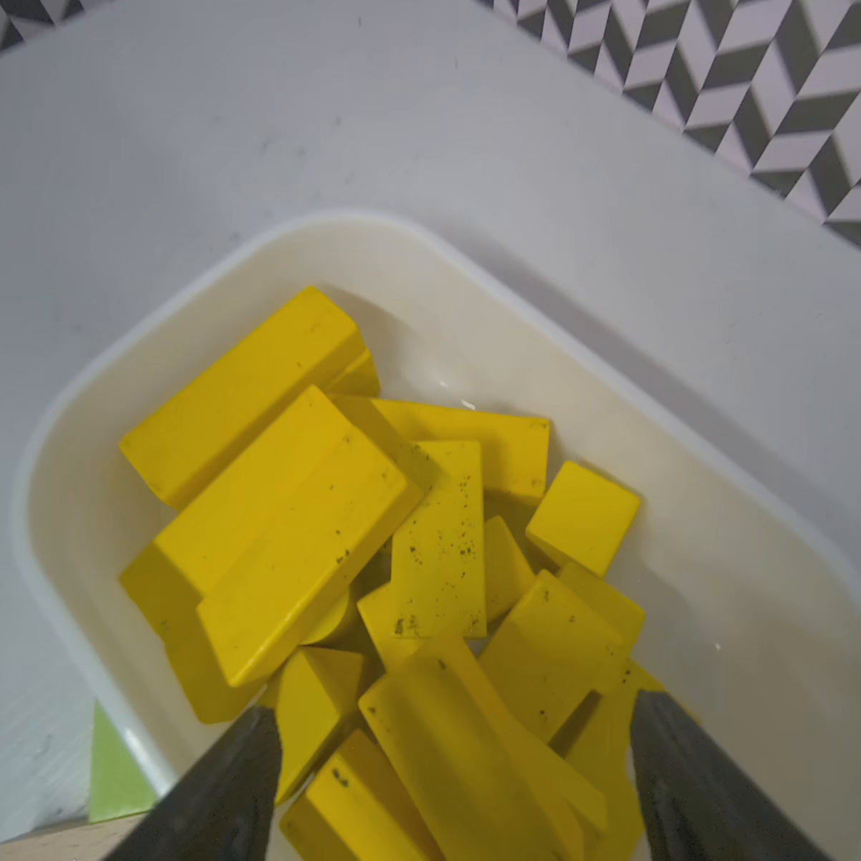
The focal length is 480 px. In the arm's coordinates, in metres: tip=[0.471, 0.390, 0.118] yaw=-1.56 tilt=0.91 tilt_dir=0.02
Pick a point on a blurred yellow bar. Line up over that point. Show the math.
Blurred yellow bar: pixel (460, 746)
Where the gripper would land: (439, 717)
Gap right in the image ≈ 0.006 m
Gap up in the image ≈ -0.006 m
Image right, in the arm's axes = (cos(yaw), sin(yaw)) = (cos(-1.56), sin(-1.56)) = (0.011, -1.000)
Image up, in the arm's axes = (-sin(yaw), cos(yaw)) = (1.000, 0.011)
Move = gap right × image right + gap up × image up = 0.006 × (0.011, -1.000) + (-0.006) × (1.000, 0.011) = (-0.006, -0.006) m
New position = tip + move = (0.471, 0.390) + (-0.006, -0.006) = (0.465, 0.384) m
Distance to move = √((-0.006)² + (-0.006)²) = 0.008 m
Lined up before the move (within 0.02 m)? 0.008 < 0.02, so yes
